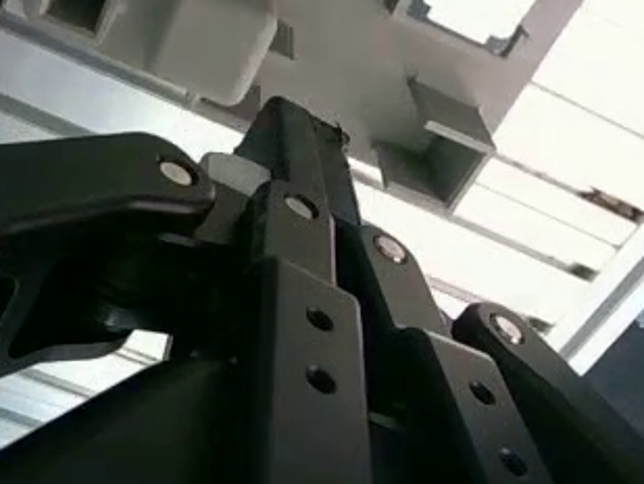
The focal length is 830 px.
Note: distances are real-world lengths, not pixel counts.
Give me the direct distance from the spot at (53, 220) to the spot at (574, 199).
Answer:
Approximately 36.4 cm.
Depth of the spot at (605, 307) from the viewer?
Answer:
Approximately 45.9 cm.
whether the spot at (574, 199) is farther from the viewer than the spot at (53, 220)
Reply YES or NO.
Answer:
YES.
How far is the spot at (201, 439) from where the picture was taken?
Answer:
Approximately 8.0 cm.
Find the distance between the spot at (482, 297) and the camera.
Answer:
Approximately 45.1 cm.
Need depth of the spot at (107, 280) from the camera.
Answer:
Approximately 10.6 cm.
